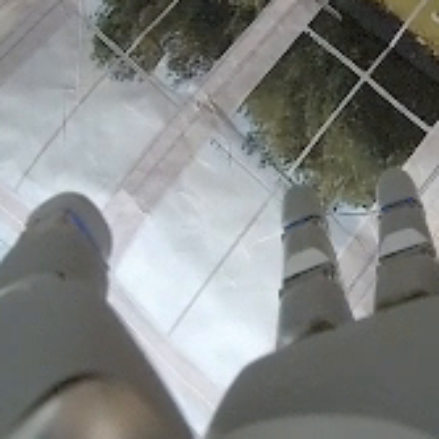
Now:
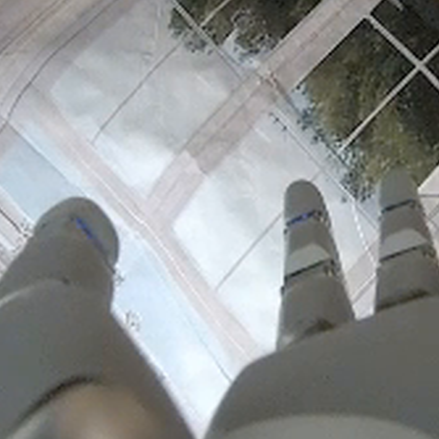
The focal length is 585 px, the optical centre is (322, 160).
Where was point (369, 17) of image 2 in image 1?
[307, 29]
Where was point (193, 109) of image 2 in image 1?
[127, 143]
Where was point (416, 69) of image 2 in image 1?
[361, 80]
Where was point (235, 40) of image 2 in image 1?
[167, 65]
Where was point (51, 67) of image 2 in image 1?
out of view
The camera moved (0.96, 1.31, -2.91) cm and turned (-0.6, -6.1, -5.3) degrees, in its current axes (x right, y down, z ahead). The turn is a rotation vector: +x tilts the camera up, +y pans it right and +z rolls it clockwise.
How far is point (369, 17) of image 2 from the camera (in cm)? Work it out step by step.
In image 1: (307, 29)
Lens distortion: small, but non-square pixels can throw off triangulation
Depth by eye ≈ 57.6 cm
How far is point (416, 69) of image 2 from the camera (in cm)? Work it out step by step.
In image 1: (361, 80)
Lens distortion: small, but non-square pixels can throw off triangulation
Depth by eye ≈ 55.5 cm
